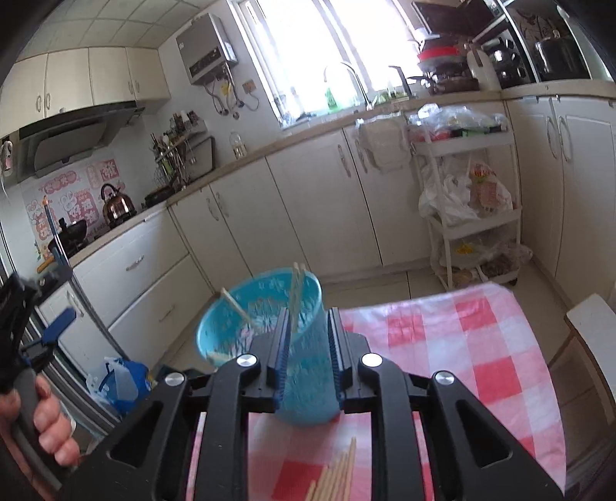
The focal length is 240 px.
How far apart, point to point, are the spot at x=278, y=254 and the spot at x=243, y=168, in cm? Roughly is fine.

49 centimeters or so.

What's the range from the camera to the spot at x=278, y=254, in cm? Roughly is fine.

126 centimeters or so.

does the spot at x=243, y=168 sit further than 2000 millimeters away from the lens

no

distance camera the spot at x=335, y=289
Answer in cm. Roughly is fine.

Maybe 124 centimeters.

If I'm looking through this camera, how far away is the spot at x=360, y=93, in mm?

Somewhere near 1196 millimeters.

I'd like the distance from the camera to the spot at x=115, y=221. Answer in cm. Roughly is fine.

It's about 113 centimeters away.

